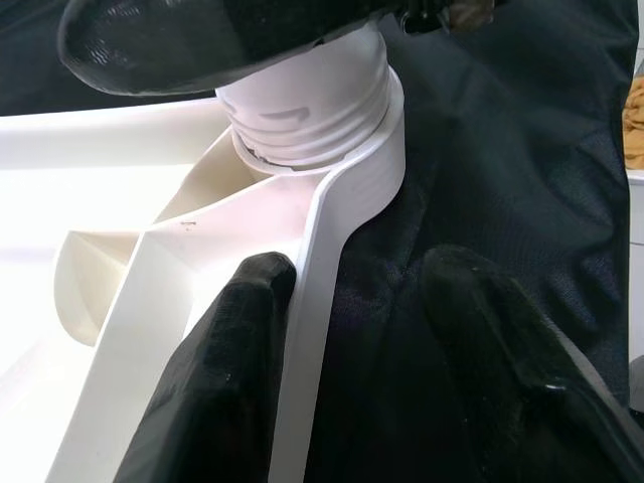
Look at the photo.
> the spot at pixel <487, 164> vs the spot at pixel <305, 158>, which is further away
The spot at pixel <487, 164>
> What distance is there between the spot at pixel <312, 420> and the spot at pixel <305, 158>?
0.068m
> camera to the spot at pixel <501, 129> distance pls
0.145m
